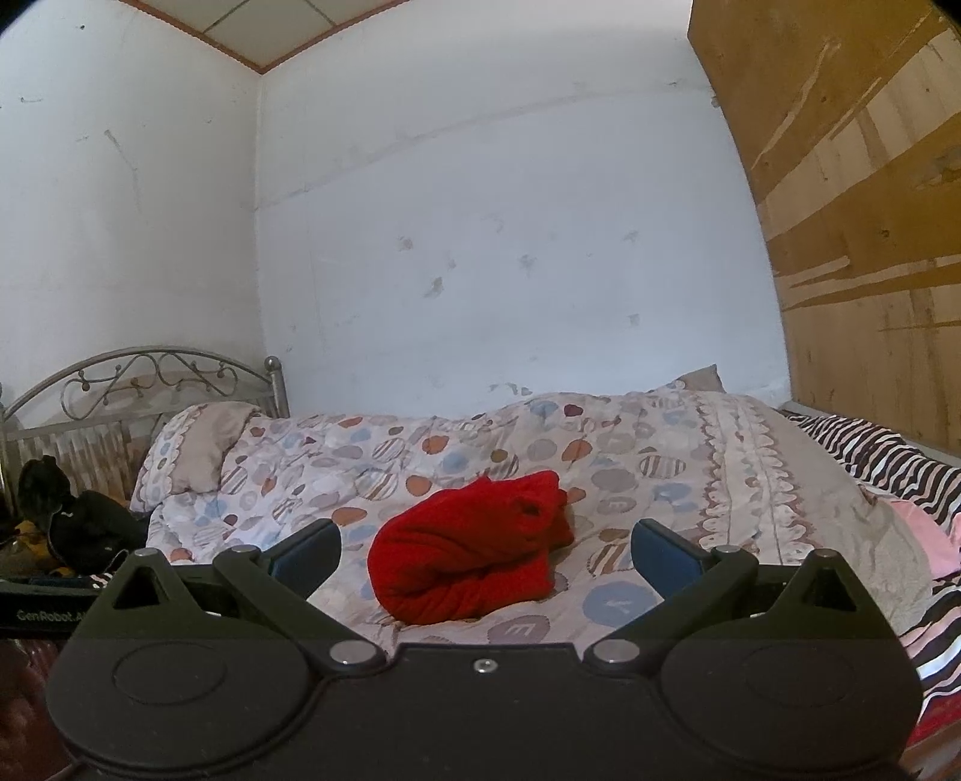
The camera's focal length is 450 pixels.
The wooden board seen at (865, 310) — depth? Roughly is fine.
33 inches
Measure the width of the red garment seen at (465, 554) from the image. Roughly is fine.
5 inches
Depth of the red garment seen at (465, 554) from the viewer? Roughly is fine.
17 inches
